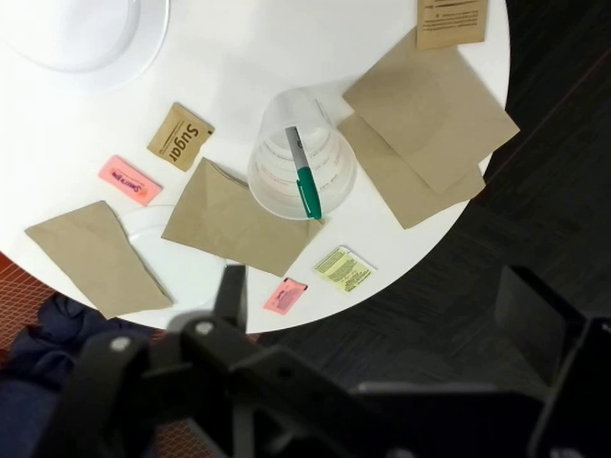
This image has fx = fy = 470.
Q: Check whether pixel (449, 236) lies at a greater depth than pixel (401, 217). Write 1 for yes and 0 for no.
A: 1
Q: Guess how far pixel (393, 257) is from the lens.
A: 23.9 inches.
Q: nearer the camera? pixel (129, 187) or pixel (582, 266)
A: Pixel (129, 187).
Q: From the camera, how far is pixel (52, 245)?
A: 21.4 inches.
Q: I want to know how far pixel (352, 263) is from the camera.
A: 23.9 inches.
